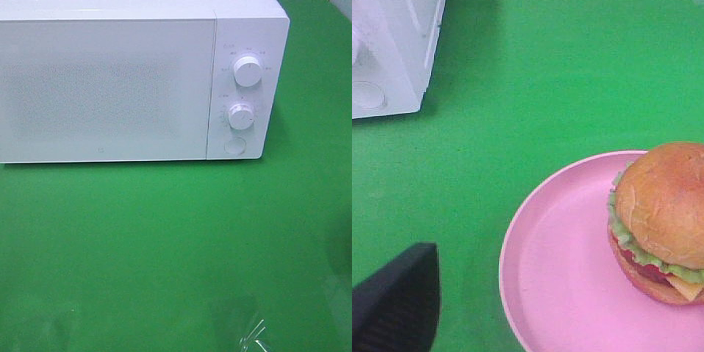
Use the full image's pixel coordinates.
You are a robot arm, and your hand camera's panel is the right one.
Question: Can you confirm the jaws are lined up with the burger located at (x=691, y=219) to within 4.6 centimetres?
Answer: no

Question: How far in front of the tool tip does the burger located at (x=691, y=219) sit along the gripper's pointing direction, ignoring sideways offset (centimetres)?
Answer: 17.0

